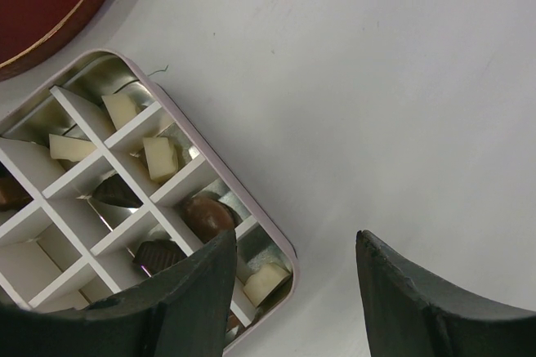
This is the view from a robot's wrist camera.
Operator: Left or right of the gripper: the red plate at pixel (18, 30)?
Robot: left
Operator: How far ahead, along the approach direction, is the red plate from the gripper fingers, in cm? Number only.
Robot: 16
